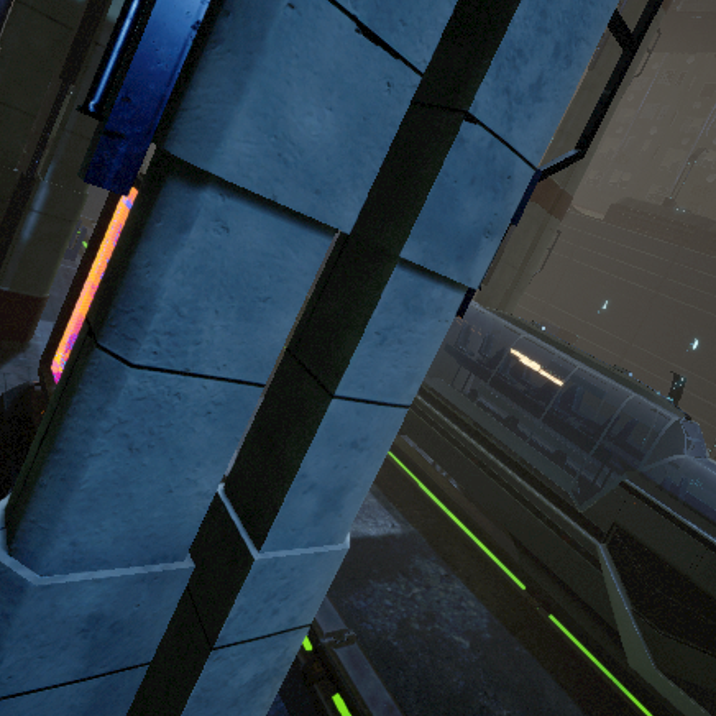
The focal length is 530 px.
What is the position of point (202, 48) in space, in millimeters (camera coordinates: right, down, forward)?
(-659, -1334, 2218)

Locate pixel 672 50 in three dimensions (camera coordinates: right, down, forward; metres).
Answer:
(22.51, -22.06, 32.98)

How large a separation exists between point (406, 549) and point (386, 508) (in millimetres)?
1627

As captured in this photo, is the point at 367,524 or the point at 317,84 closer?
the point at 317,84

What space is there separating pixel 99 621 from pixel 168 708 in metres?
1.26

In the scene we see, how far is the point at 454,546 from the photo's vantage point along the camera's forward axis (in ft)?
48.0

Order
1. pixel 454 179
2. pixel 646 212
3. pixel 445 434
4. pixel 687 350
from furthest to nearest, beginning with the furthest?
pixel 646 212
pixel 687 350
pixel 445 434
pixel 454 179

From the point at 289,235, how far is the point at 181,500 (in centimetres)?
152

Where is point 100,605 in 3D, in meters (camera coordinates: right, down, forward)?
(-1.27, 1.22, 3.01)

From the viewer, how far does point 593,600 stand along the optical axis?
11.0 meters

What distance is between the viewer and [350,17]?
2.20m

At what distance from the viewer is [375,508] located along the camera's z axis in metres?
14.7

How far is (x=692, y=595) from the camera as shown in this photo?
9663 mm

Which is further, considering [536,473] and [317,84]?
[536,473]

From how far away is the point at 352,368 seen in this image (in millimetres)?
3252

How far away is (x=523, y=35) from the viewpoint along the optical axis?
270 centimetres

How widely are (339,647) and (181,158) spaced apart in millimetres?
8455

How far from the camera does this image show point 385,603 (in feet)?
37.4

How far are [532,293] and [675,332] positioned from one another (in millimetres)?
9404

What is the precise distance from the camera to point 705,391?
2478 cm

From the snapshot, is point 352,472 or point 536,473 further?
point 536,473

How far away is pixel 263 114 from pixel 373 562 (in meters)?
11.7

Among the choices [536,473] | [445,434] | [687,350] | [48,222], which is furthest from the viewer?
[687,350]
